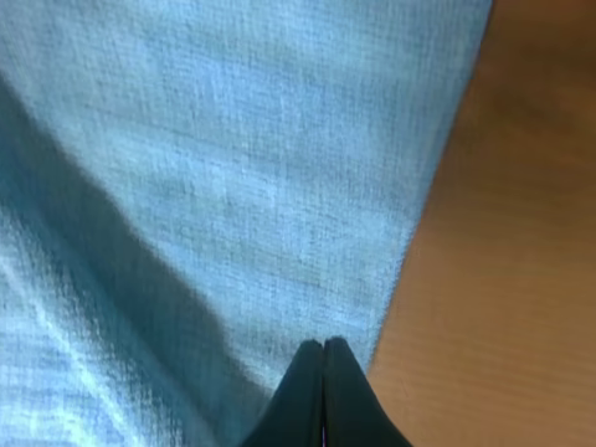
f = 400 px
What's the depth of the surface at <556, 232> in this frame?
A: 14.3cm
B: 23.5cm
Answer:
A: 14.3cm
How far back from the lens is the surface at <334, 292>?
A: 29.5cm
B: 16.0cm
Answer:
B: 16.0cm
Is the surface at <67, 317> or is the surface at <307, 164> the farther one from the camera?
A: the surface at <307, 164>
B: the surface at <67, 317>
Answer:
B: the surface at <67, 317>
What distance is there between the surface at <67, 317> and the surface at <334, 292>?
A: 11.3cm
B: 18.8cm
Answer:
A: 11.3cm
How much distance separates the camera from the surface at <549, 211>?
A: 2.3cm
B: 14.2cm
C: 4.2cm
D: 7.7cm
Answer:
B: 14.2cm
